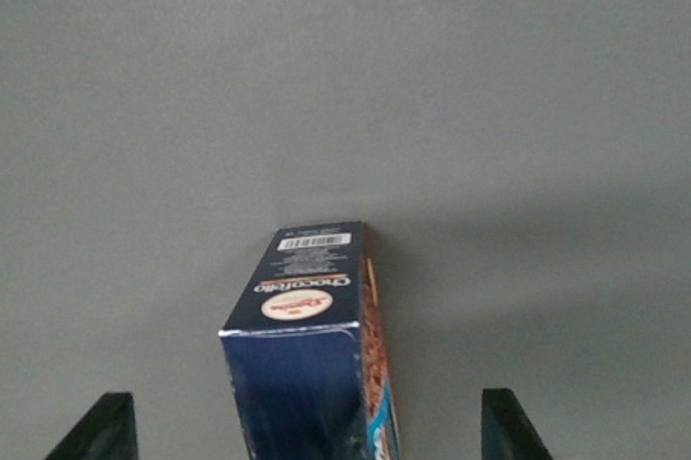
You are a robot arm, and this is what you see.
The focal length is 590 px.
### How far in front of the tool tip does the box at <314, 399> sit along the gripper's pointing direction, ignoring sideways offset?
0.9 inches

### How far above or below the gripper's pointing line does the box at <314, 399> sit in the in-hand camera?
down by 0.6 inches

